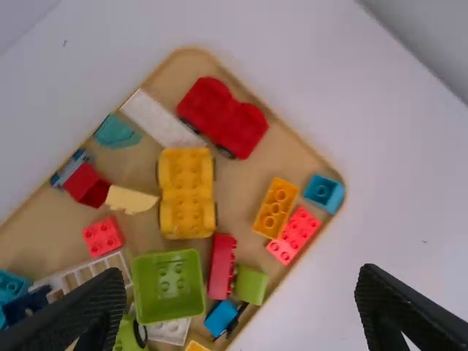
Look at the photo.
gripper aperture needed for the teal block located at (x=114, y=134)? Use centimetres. Probably around 3.8 centimetres.
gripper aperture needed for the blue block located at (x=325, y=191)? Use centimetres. Probably around 4.3 centimetres.
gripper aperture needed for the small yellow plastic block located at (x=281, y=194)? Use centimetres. Probably around 3.1 centimetres.
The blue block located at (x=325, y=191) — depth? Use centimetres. Depth: 32.4 centimetres.
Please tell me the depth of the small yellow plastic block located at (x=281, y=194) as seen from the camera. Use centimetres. The depth is 32.1 centimetres.
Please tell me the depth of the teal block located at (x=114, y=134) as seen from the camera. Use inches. Its depth is about 11.6 inches.
